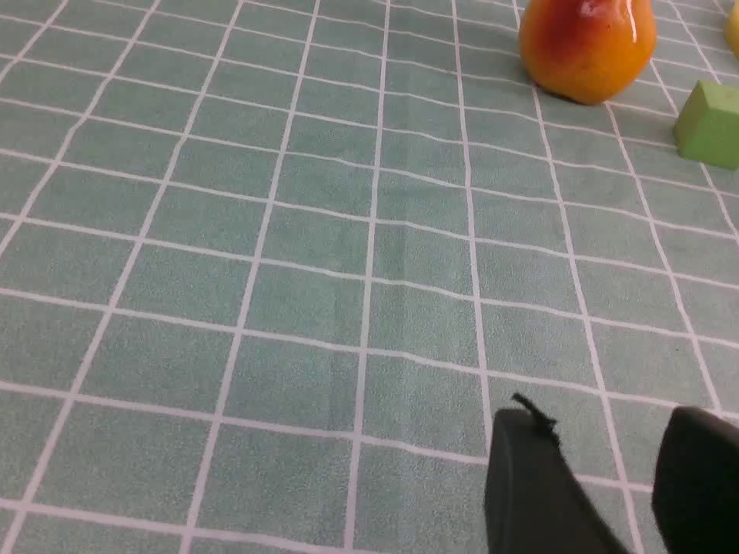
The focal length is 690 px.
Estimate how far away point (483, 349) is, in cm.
28.9
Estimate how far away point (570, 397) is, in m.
0.279
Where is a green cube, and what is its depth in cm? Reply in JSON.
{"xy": [720, 125], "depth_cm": 40.9}
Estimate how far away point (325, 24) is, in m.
0.471
